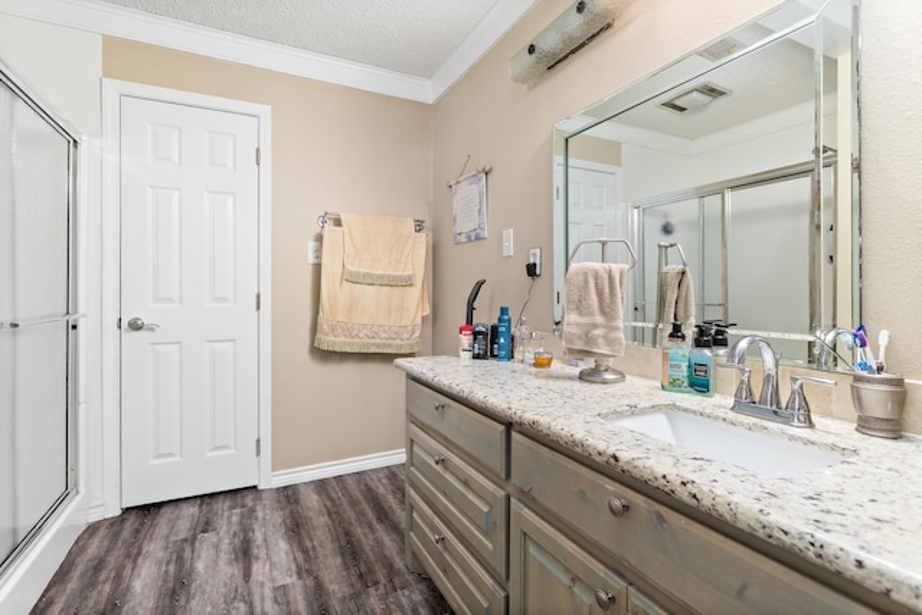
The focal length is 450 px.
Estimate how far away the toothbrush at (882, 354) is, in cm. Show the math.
Edges: (886, 329), (880, 373)
Actual span parallel to the image plane ≈ 9.3 cm
Span in pixels = √((886 − 880)² + (373 − 329)²) = 44 px
Distance = focal length × actual span / span in pixels = 450 × 9.3 / 44 = 95.1 cm
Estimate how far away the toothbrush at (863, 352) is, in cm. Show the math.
Edges: (862, 325), (867, 373)
Actual span parallel to the image plane ≈ 10.3 cm
Span in pixels = √((867 − 862)² + (373 − 325)²) = 48 px
Distance = focal length × actual span / span in pixels = 450 × 10.3 / 48 = 96.6 cm
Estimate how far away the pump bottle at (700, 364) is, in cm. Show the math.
Edges: (701, 323), (701, 395)
Actual span parallel to the image plane ≈ 19.7 cm
Span in pixels = 395 − 323 = 72 px
Distance = focal length × actual span / span in pixels = 450 × 19.7 / 72 = 123.1 cm
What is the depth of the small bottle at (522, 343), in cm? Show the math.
Edges: (523, 316), (524, 363)
Actual span parallel to the image plane ≈ 20.0 cm
Span in pixels = √((524 − 523)² + (363 − 316)²) = 47 px
Distance = focal length × actual span / span in pixels = 450 × 20.0 / 47 = 191.5 cm
